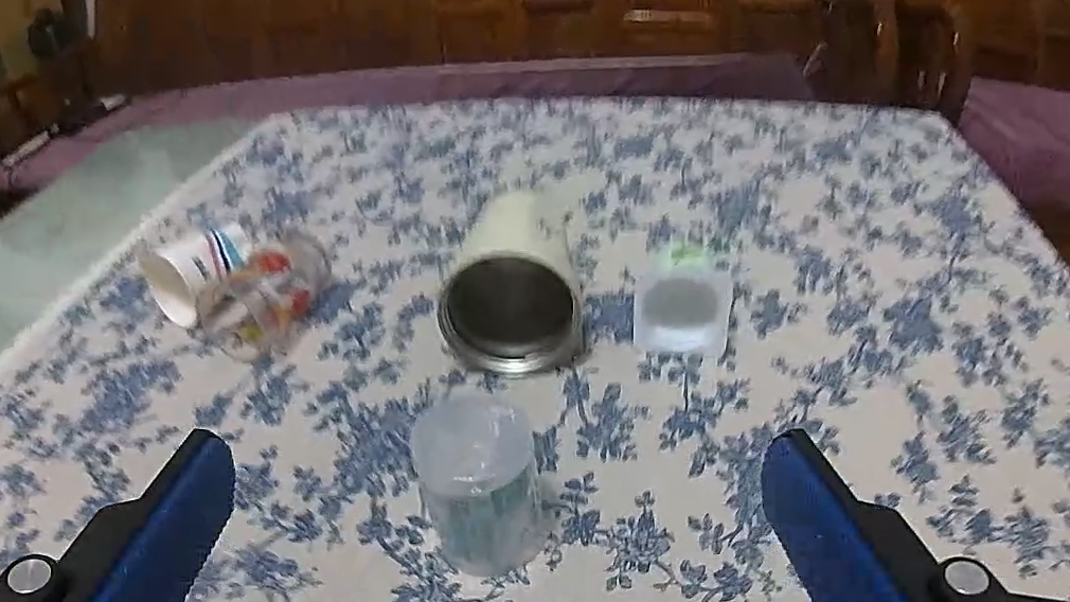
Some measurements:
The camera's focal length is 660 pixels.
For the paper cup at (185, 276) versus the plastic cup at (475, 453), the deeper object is the paper cup.
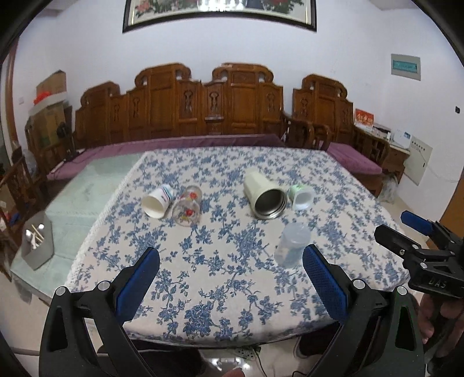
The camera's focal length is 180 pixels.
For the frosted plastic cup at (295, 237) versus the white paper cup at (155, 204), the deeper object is the white paper cup.
